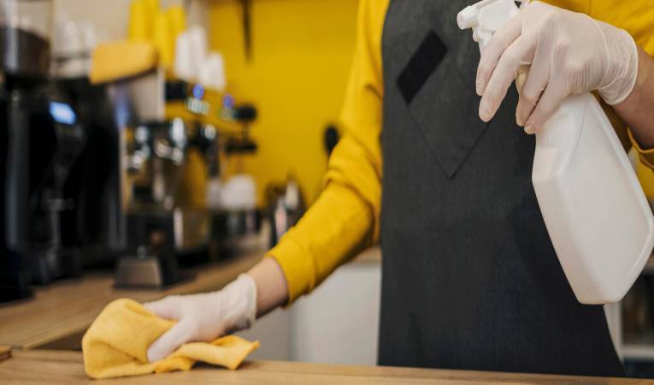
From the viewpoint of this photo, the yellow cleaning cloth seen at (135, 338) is 1.153 m away.
